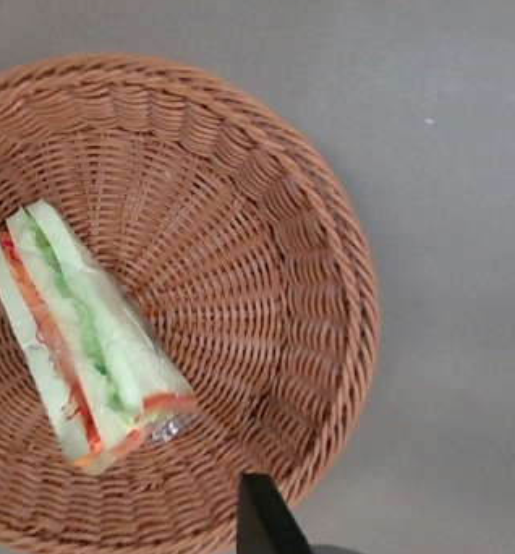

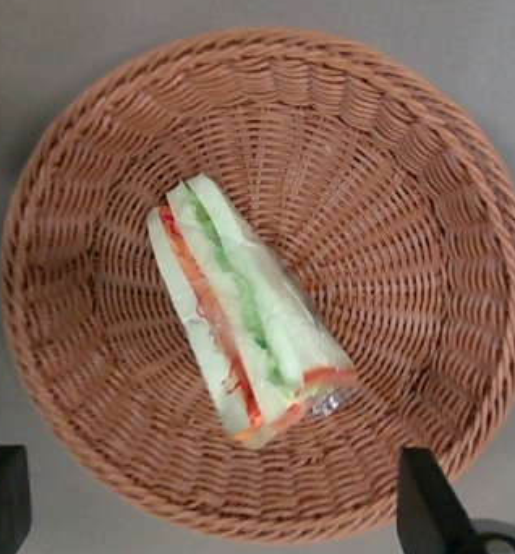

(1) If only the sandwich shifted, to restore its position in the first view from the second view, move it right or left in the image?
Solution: Left.
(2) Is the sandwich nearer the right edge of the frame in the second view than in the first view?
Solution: Yes.
